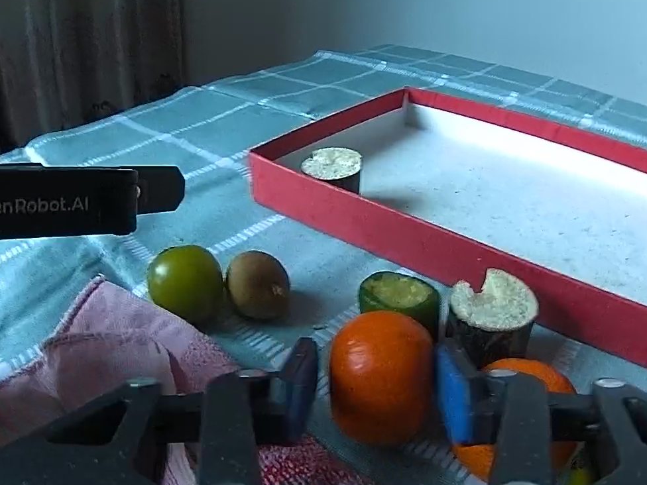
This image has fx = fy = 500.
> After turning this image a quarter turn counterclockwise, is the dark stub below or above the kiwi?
above
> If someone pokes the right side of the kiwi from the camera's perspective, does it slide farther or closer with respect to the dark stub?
farther
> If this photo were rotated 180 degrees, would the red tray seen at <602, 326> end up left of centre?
yes
